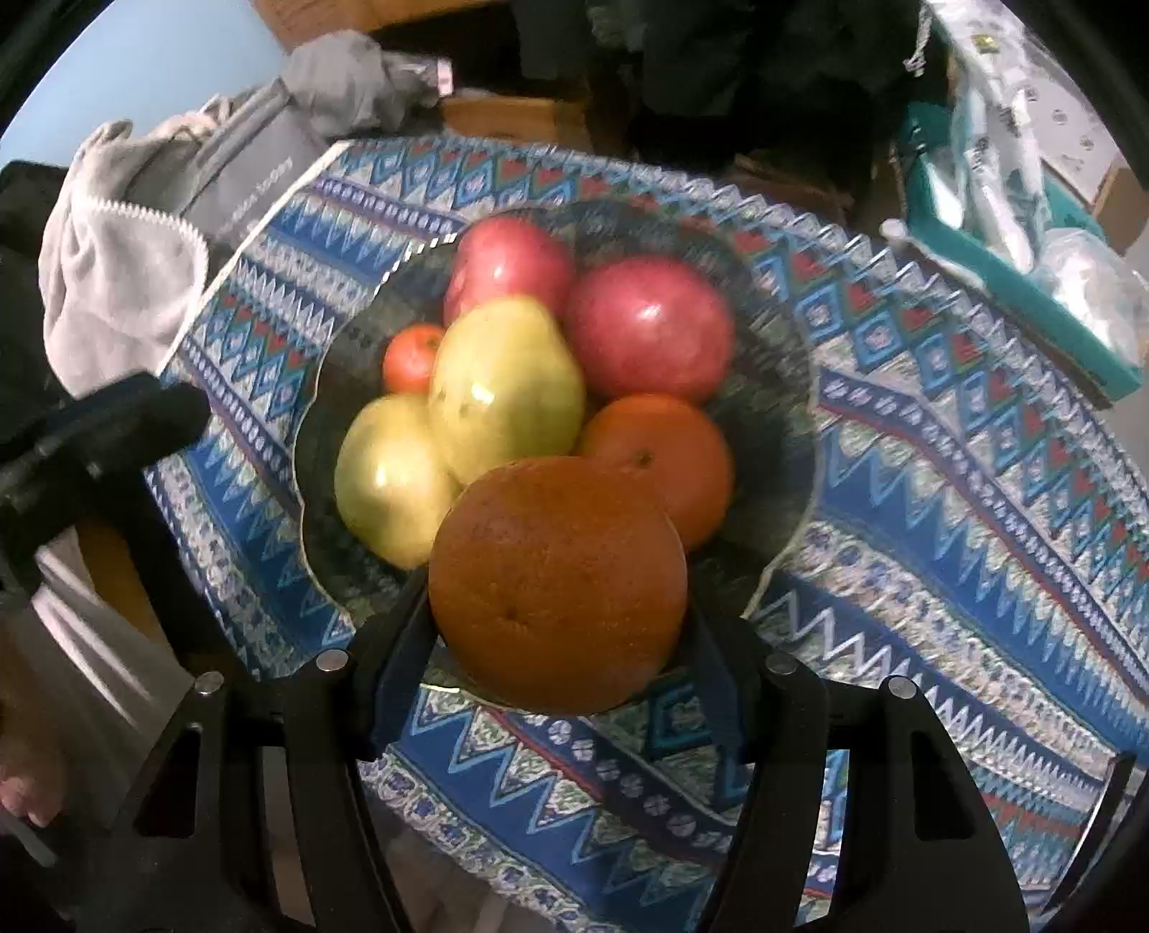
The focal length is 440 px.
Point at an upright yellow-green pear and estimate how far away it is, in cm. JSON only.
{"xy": [502, 387], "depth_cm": 14.5}
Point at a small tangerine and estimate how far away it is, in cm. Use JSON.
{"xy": [413, 354], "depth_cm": 21.0}
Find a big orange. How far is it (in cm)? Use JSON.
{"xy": [556, 585], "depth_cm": 8.4}
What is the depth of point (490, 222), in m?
0.187
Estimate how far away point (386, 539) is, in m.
0.179
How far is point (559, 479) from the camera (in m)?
0.096
